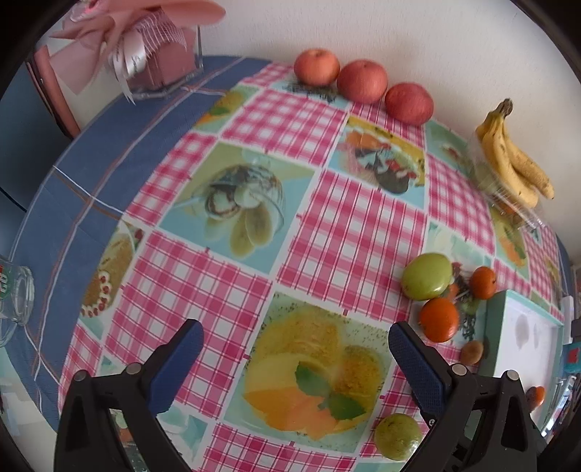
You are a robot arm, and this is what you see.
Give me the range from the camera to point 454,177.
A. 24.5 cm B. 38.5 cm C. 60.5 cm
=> A
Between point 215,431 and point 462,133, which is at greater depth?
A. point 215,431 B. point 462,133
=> B
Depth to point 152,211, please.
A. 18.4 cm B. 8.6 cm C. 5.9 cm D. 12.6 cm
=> A
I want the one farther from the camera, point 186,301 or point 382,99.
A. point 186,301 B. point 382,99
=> B
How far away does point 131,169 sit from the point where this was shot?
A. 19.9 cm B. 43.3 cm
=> A
